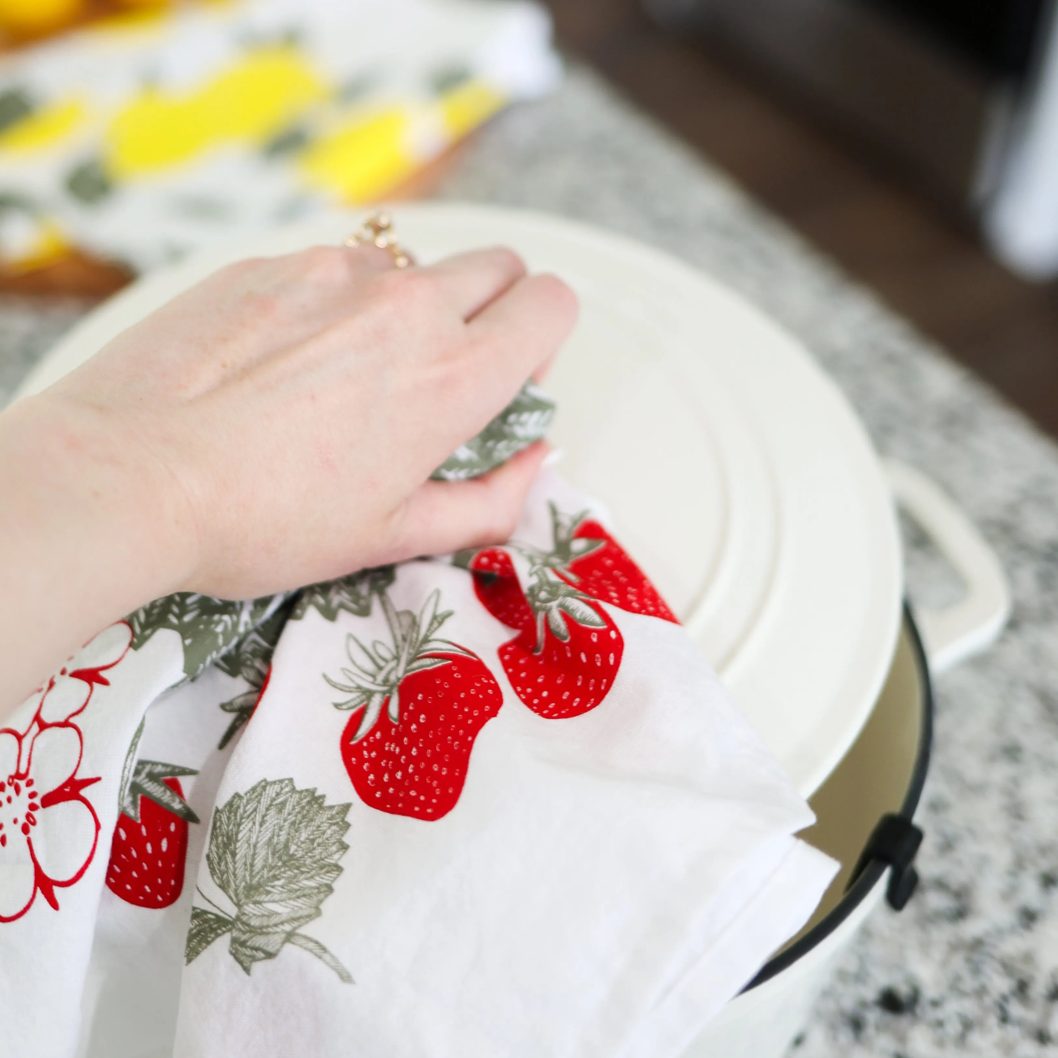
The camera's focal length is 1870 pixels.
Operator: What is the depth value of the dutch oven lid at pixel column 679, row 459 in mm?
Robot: approximately 580 mm
